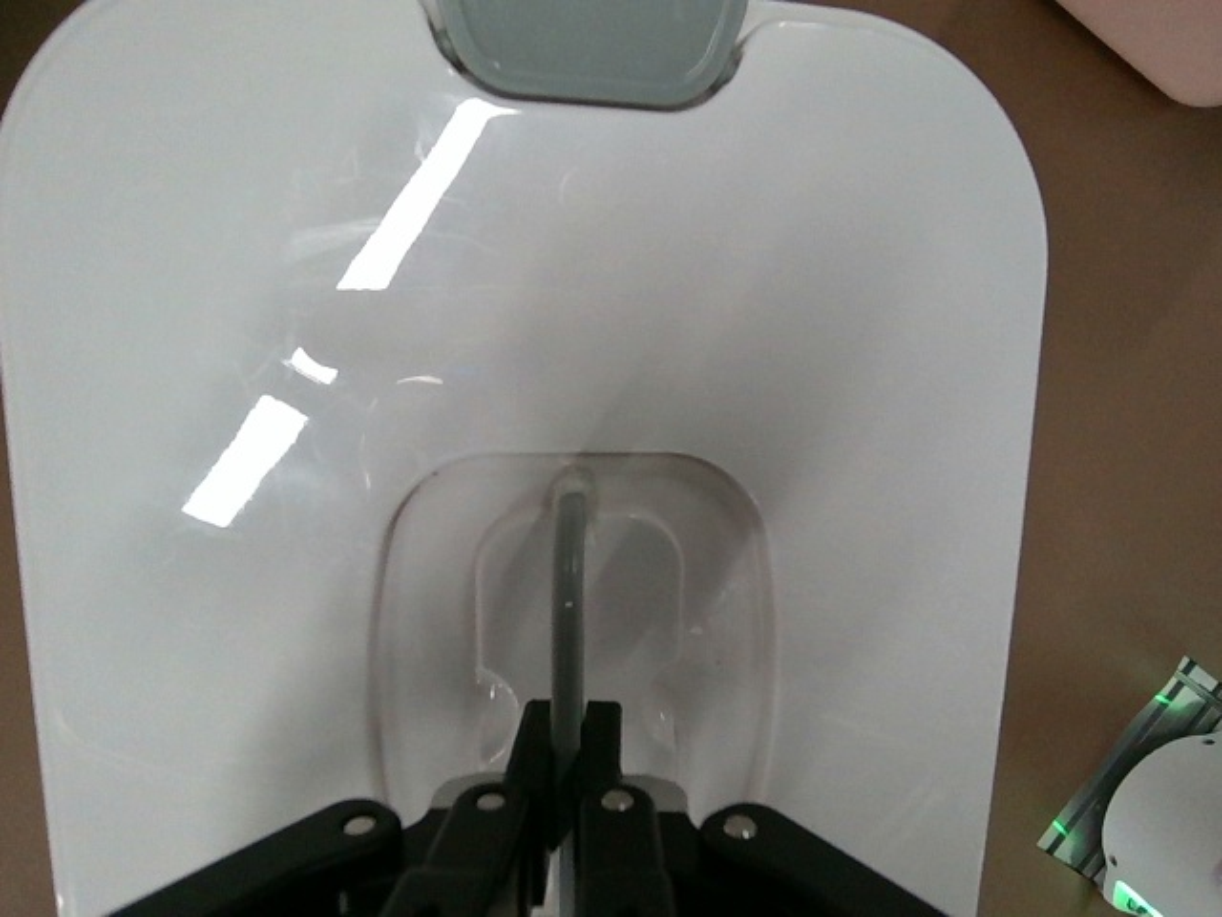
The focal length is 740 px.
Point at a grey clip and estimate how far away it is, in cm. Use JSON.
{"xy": [583, 48], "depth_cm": 16.8}
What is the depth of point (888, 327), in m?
0.188
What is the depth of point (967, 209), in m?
0.178
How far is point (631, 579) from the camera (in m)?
0.204
